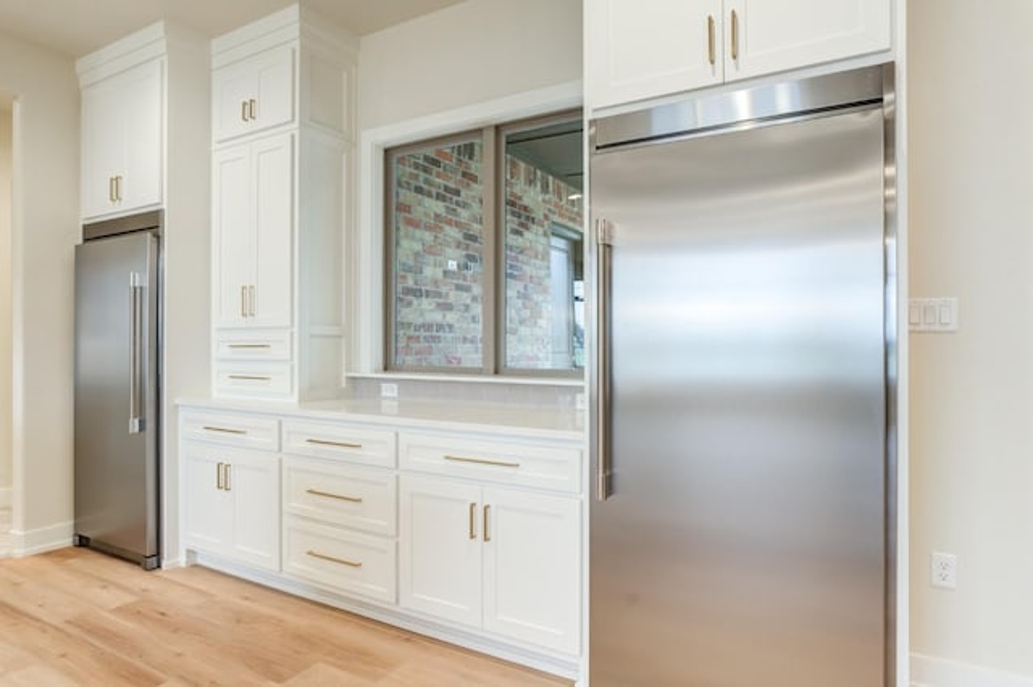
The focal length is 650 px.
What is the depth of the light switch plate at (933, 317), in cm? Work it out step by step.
Edge pixels: (908, 314), (957, 314)
Physical span ≈ 16.0 cm
Span in the image = 957 - 908 = 49 px
Depth = focal length · physical span / span in the image = 650 · 16.0 / 49 = 212.2 cm
